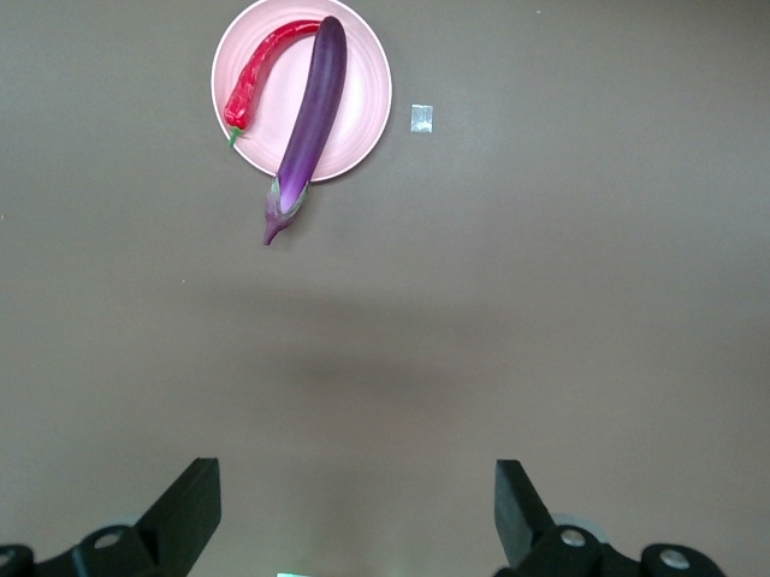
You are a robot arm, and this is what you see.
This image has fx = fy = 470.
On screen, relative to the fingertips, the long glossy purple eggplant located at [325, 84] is higher.
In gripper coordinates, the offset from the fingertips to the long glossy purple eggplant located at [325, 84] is 57 millimetres to the left, 253 millimetres up and 348 millimetres forward.
